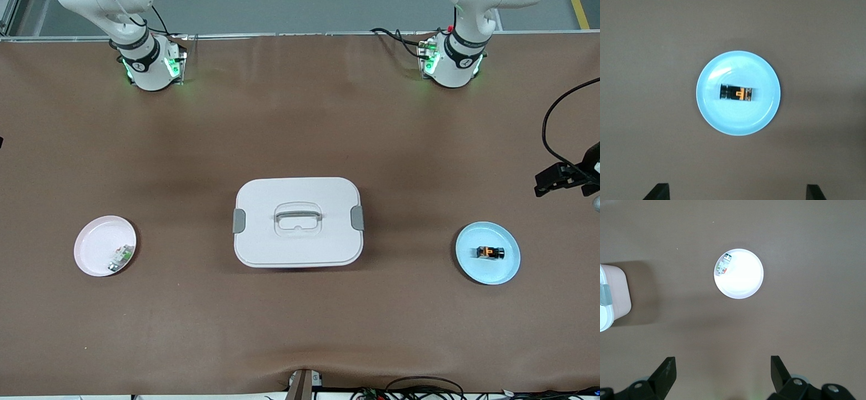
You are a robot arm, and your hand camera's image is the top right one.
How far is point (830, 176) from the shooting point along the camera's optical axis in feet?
1.73

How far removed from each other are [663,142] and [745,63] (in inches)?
10.43

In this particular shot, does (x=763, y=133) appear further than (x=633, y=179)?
No

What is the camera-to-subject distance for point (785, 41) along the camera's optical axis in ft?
1.68

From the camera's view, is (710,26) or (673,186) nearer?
(710,26)

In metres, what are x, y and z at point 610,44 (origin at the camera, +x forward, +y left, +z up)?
(0.551, 0.275, 0.124)

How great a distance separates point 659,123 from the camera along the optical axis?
55.6 cm

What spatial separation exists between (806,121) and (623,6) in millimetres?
483

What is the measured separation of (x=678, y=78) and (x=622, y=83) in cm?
13.1

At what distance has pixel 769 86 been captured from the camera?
514 millimetres

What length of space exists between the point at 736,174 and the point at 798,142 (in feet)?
0.54

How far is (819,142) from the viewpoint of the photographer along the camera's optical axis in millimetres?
522

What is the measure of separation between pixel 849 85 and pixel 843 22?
0.14 m

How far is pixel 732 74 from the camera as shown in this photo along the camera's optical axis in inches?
20.64

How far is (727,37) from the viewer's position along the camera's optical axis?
1.716ft

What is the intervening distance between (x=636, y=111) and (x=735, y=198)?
0.31m

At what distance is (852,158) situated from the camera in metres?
0.52

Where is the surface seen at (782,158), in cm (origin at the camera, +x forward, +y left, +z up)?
(53.4, -11.6, -13.8)

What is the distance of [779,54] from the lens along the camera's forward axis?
0.52m

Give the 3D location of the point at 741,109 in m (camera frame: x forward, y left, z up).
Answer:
(0.530, -0.020, -0.022)

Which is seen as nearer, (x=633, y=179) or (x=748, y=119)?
(x=748, y=119)
